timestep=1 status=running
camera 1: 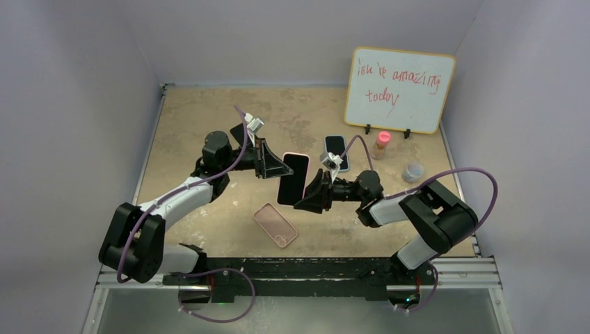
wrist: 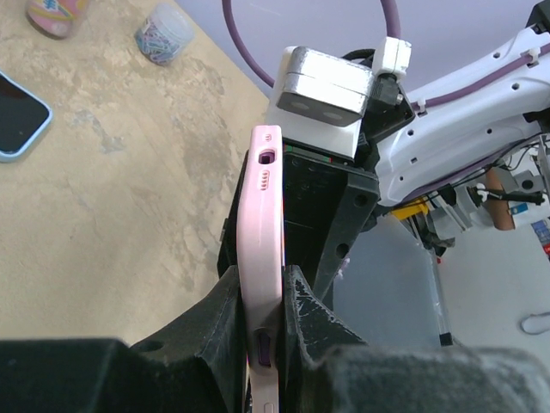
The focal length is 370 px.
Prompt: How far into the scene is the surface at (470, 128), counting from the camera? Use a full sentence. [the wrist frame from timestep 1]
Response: The distance between the lens and the surface at (470, 128) is 0.345 m.

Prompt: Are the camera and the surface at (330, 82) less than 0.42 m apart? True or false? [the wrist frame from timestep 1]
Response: True

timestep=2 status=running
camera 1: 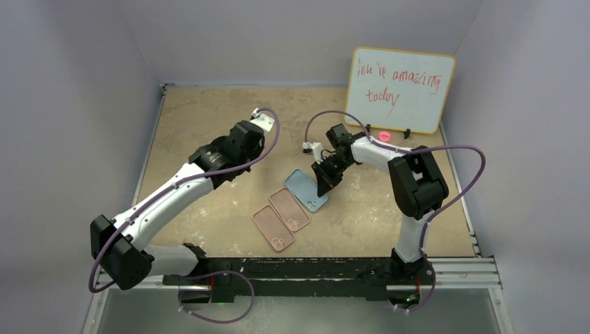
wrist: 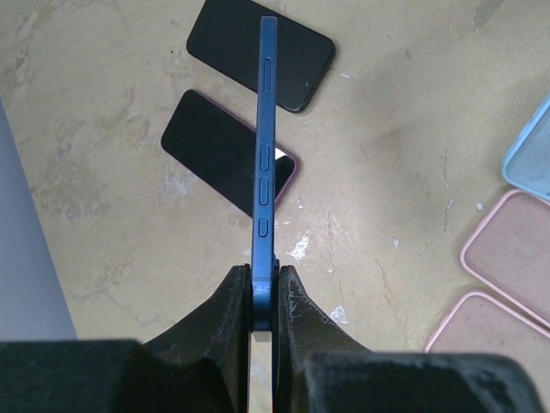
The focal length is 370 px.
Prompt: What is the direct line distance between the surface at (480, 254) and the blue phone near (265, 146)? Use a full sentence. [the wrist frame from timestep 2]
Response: Between the surface at (480, 254) and the blue phone near (265, 146), the distance is 0.233 m.

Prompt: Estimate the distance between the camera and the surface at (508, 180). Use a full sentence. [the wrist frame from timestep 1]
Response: Measured from the camera, the surface at (508, 180) is 0.862 m away.

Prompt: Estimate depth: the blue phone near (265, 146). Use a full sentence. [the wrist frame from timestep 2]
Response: The blue phone near (265, 146) has a depth from the camera of 0.133 m.

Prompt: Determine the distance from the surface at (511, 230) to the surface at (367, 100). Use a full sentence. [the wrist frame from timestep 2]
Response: The straight-line distance between the surface at (511, 230) and the surface at (367, 100) is 0.155 m.

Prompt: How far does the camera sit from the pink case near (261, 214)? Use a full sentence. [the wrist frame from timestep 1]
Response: The z-distance from the camera to the pink case near (261, 214) is 0.100 m.

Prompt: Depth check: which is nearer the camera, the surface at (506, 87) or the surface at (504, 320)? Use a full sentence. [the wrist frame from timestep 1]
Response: Between the surface at (506, 87) and the surface at (504, 320), the one that comes first in depth is the surface at (506, 87).

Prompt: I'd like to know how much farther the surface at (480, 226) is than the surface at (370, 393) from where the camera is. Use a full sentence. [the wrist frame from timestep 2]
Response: Relative to the surface at (370, 393), the surface at (480, 226) is further back by 0.254 m.

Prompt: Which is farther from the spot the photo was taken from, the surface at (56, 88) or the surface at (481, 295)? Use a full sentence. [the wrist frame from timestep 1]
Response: Comparing the surface at (481, 295) and the surface at (56, 88), the more distant object is the surface at (481, 295).

